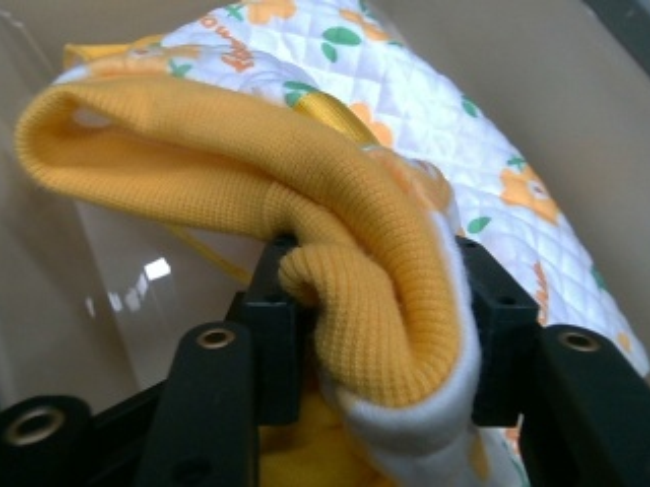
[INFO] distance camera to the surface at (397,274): 8 centimeters
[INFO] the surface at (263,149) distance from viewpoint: 9 centimeters
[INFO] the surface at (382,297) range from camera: 8 centimeters
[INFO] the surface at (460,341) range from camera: 7 centimeters
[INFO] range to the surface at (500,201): 16 centimeters
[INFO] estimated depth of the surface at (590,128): 16 centimeters
